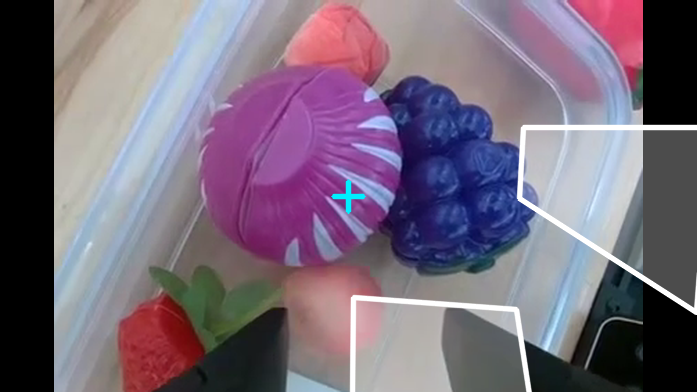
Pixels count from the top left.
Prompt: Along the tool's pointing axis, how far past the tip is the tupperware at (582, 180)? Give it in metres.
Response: 0.11 m in the pointing direction.

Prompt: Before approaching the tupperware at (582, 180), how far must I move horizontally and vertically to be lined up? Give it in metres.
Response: Correction is 0.11 m right and 0.02 m up.

